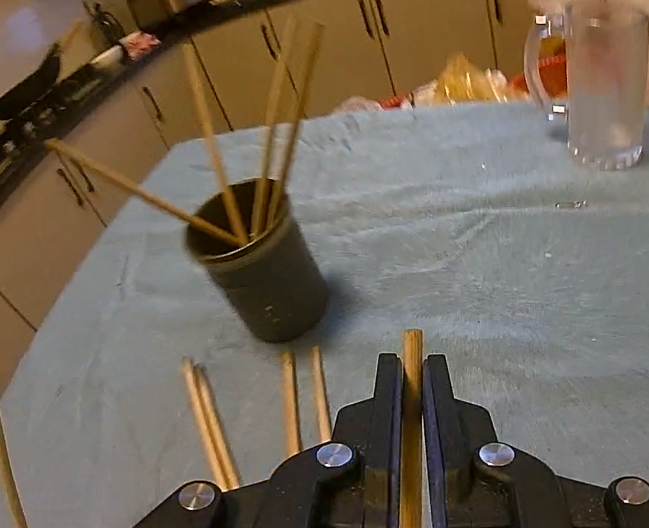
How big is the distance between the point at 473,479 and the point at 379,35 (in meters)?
1.48

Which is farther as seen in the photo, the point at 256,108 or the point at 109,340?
the point at 256,108

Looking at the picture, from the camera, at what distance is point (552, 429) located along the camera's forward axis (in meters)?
0.22

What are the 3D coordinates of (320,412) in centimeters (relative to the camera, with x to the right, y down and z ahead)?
(-0.5, 9.9, 28.7)

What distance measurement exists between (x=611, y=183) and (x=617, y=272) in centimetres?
10.9

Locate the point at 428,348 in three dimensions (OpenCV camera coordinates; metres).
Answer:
(0.070, 0.058, 0.293)

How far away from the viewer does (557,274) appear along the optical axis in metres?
0.29

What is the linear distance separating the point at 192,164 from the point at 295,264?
388 millimetres

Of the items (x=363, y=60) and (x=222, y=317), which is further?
(x=363, y=60)

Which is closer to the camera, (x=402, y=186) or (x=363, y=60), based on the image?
(x=402, y=186)

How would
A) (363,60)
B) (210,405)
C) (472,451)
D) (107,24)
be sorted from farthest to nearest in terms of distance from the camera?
(107,24) → (363,60) → (210,405) → (472,451)

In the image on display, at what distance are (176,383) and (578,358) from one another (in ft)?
1.00

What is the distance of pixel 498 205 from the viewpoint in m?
0.36

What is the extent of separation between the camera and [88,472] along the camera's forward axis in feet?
1.02

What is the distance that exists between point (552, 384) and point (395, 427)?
7.99 inches

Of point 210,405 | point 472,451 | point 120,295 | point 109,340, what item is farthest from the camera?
point 120,295

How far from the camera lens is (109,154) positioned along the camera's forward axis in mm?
1227

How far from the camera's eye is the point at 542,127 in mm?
426

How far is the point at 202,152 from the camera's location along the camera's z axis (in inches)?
25.19

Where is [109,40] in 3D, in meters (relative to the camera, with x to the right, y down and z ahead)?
(-0.962, -0.922, 1.558)

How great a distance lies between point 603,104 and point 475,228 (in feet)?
0.55

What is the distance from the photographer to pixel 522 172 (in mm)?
384

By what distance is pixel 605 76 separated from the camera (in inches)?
11.71
